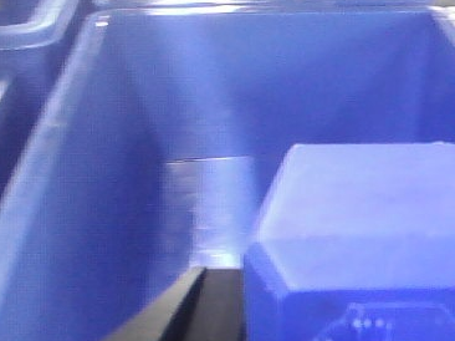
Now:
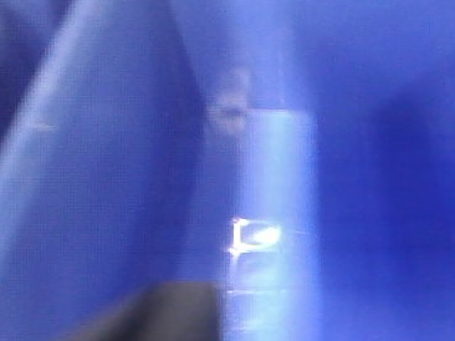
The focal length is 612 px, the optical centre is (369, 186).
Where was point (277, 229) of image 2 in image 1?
[226, 234]
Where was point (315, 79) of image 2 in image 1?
[250, 126]
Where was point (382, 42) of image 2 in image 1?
[298, 93]
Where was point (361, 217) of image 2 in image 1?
hidden
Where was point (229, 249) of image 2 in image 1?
[188, 250]
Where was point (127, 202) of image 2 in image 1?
[107, 207]
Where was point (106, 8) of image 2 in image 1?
[88, 67]
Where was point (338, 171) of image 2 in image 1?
hidden
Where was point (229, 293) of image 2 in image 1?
hidden
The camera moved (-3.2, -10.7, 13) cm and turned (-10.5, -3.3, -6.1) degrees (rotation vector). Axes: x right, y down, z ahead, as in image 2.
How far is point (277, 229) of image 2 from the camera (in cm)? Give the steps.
Same point in image 1: (226, 234)
Lens distortion: small
Corrected for the turn = (226, 234) rotated by (10.5, 3.3, 6.1) degrees = (264, 108)
Shift in y = 108 − 229 = -121 px
Pixels from centre = 108 − 186 = -78 px
Depth = (focal length × move down − pixels from centre × move ahead) / shift = (612 × (-10.7) − (-78) × 13) / (-121) = (-6548.4 − (-1014)) / (-121) = -5534.4 / (-121) = 45.7 cm
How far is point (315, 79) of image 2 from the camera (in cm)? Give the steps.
Same point in image 1: (250, 126)
Lens distortion: small
Corrected for the turn = (250, 126) rotated by (10.5, 3.3, 6.1) degrees = (296, 0)
Shift in y = 0 − 79 = -79 px
Pixels from centre = 0 − 186 = -186 px
Depth = (focal length × move down − pixels from centre × move ahead) / shift = (612 × (-10.7) − (-186) × 13) / (-79) = (-6548.4 − (-2418)) / (-79) = -4130.4 / (-79) = 52.3 cm
